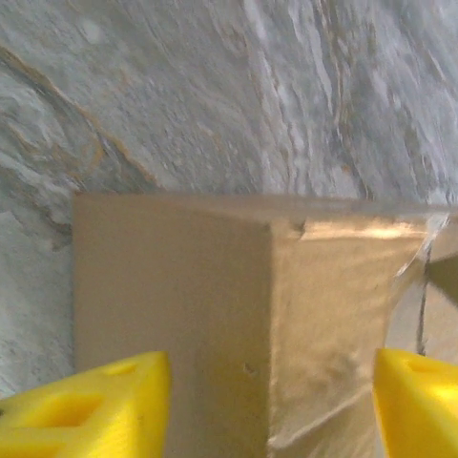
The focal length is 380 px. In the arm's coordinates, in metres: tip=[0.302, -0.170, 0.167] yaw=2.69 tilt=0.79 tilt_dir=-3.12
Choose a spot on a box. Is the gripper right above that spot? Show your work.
Box: at (174, 305)
Spot straight below the gripper: (269, 370)
Gap right in the picture ~ -0.011 m
Gap up in the picture ~ 0.012 m
Picture right, in the arm's axes = (cos(yaw), sin(yaw)) = (cos(2.69), sin(2.69)) = (-0.900, 0.436)
Picture up, in the arm's axes = (-sin(yaw), cos(yaw)) = (-0.436, -0.900)
Move = gap right * picture right + gap up * picture up = -0.011 * (-0.900, 0.436) + 0.012 * (-0.436, -0.900) = (0.005, -0.016) m
Goal = tip + move = (0.302, -0.170) + (0.005, -0.016) = (0.307, -0.186) m
Distance to move = sqrt(0.005**2 + (-0.016)**2) = 0.017 m
Lined up (within 0.02 m)? 0.017 < 0.02, so yes
